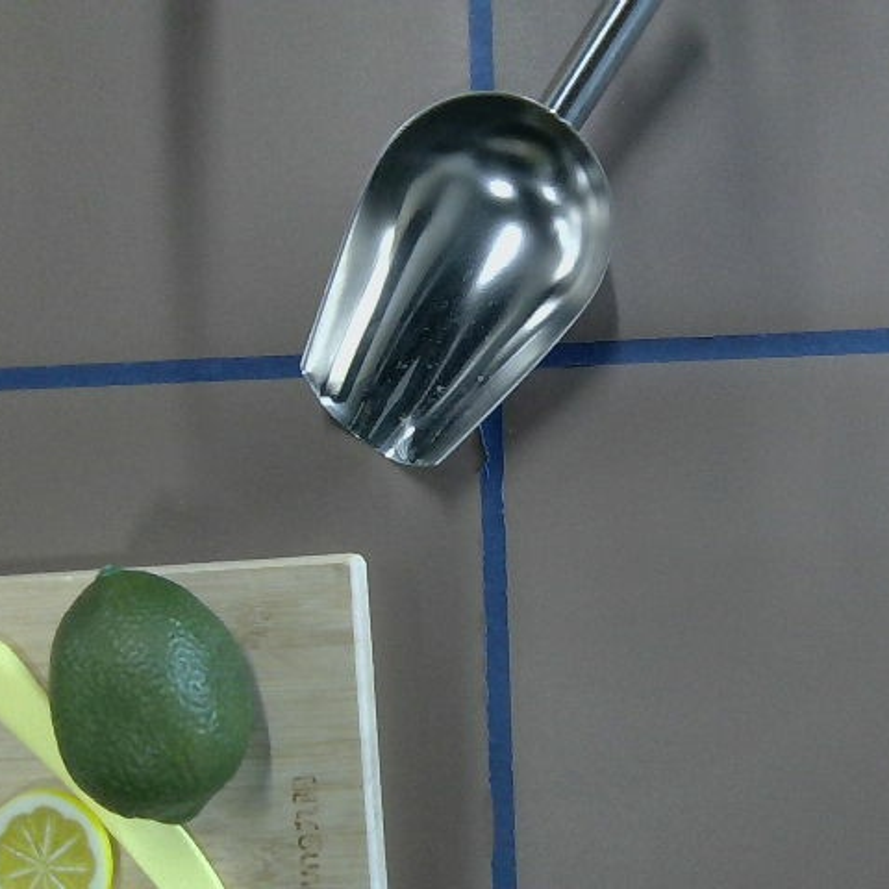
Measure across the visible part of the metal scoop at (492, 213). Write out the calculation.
Real span: about 9.6 cm
Edge pixels: (379, 157), (605, 270)
Span in the image = sqrt((605 - 379)^2 + (270 - 157)^2) = 253 px
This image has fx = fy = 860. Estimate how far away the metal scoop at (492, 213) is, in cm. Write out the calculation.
Distance from the camera = focal length * real span / span in the image = 860 * 9.6 / 253 = 32.6 cm
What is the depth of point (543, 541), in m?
0.36
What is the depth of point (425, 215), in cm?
33.5
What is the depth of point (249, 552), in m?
0.36
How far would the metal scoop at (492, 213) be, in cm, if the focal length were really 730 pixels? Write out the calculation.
Distance from the camera = focal length * real span / span in the image = 730 * 9.6 / 253 = 27.7 cm
